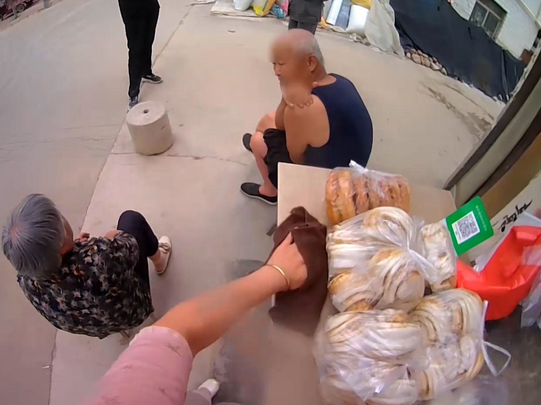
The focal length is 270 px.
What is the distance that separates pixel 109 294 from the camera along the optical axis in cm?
65.6

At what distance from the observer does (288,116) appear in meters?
0.928

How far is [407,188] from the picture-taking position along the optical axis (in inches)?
21.35

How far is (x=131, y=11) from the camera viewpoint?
167.6 centimetres

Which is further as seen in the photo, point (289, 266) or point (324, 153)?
point (324, 153)

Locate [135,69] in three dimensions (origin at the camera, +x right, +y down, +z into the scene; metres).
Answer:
(-1.264, -1.323, 2.130)

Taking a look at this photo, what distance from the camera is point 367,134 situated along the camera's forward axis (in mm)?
1035

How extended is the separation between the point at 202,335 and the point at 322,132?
78.6 cm

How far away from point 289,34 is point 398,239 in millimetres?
784

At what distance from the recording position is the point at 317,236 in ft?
1.795

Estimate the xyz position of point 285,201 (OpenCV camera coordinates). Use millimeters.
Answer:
(34, -2, 611)

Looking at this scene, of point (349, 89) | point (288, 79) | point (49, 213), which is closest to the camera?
point (49, 213)

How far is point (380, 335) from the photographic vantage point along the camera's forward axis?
323 millimetres

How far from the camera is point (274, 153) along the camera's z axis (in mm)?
1258

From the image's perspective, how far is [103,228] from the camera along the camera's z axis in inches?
59.87

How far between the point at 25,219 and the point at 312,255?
0.636 meters

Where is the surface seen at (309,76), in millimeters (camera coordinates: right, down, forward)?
(153, -452, 890)

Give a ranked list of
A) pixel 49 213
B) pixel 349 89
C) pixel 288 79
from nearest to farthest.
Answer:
1. pixel 49 213
2. pixel 288 79
3. pixel 349 89

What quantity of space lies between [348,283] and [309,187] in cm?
28.6

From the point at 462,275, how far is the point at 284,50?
0.859 m

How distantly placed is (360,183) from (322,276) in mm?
206
